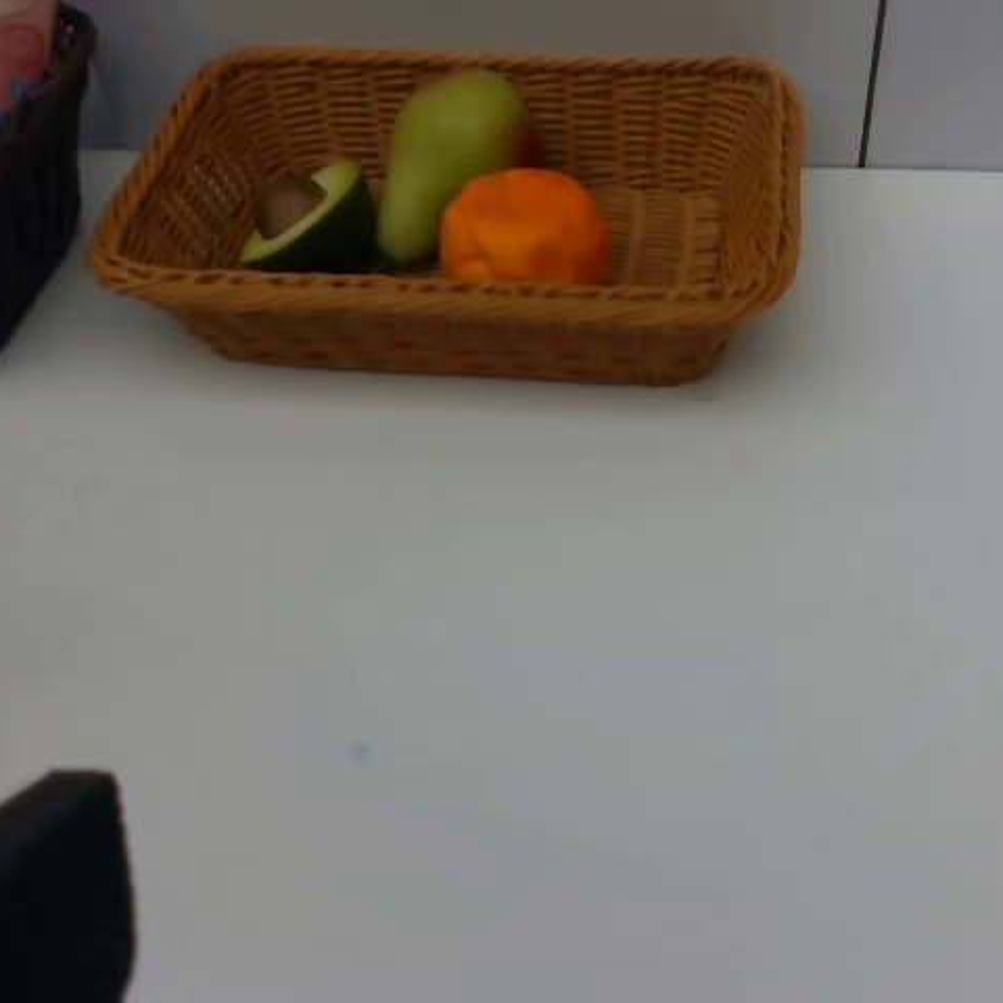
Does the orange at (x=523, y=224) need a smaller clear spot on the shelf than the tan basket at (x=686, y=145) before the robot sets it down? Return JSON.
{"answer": "yes"}
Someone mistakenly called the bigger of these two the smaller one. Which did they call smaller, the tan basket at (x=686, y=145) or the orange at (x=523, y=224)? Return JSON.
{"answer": "the tan basket"}
